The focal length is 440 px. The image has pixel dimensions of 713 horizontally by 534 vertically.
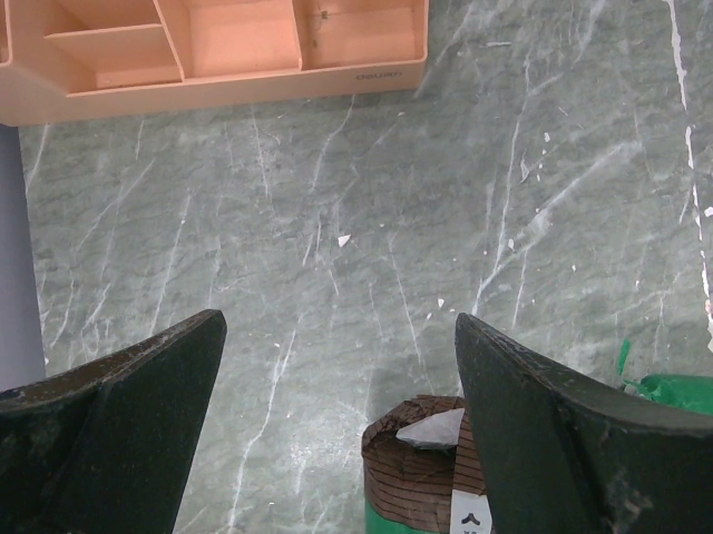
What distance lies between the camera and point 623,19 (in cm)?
31.6

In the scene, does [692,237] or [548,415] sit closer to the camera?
[548,415]

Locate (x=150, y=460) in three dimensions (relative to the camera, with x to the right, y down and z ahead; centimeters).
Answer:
(-4.7, 4.4, 10.0)

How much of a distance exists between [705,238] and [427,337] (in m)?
0.215

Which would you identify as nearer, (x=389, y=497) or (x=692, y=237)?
(x=389, y=497)

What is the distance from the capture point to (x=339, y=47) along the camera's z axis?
324mm

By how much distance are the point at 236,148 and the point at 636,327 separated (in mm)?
326

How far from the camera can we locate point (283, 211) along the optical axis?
0.329 metres

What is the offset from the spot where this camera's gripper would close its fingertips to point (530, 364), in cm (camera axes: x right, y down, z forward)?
(3.8, 0.2, -5.3)

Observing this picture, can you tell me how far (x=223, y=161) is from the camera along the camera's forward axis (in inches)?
13.04

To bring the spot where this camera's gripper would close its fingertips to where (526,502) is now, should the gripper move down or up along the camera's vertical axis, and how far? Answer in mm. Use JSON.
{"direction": "down", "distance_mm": 29}

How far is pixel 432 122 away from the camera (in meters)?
0.323

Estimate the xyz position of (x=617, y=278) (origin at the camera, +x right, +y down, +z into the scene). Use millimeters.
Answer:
(192, 6, 317)

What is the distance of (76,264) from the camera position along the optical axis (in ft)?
1.106

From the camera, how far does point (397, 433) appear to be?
9.78 inches

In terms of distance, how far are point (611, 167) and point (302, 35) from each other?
240mm

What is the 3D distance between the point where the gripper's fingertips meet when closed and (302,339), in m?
0.187

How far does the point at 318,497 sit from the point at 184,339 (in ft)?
0.855

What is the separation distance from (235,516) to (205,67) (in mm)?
334

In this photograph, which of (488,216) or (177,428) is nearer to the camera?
(177,428)

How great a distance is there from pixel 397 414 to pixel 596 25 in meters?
0.314

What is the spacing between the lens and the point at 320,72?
28.7cm

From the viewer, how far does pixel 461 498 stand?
0.679ft

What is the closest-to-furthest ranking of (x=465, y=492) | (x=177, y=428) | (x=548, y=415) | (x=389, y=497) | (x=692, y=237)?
(x=548, y=415), (x=177, y=428), (x=465, y=492), (x=389, y=497), (x=692, y=237)

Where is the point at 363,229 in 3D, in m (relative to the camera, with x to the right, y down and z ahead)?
(0.006, -0.030, 0.326)

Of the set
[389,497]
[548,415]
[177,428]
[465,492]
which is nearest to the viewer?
[548,415]

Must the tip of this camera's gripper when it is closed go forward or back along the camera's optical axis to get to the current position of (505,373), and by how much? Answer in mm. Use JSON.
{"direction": "back", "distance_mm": 49}
